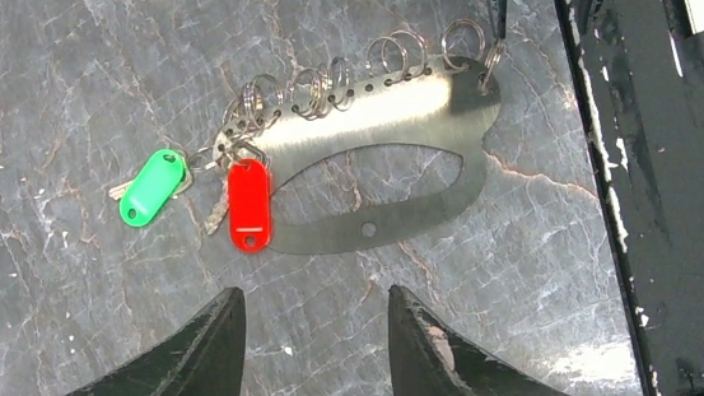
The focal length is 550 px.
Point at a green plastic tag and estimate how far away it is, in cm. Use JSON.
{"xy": [152, 187], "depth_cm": 30.2}
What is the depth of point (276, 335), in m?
0.28
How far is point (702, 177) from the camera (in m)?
0.24
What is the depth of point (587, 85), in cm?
25.4
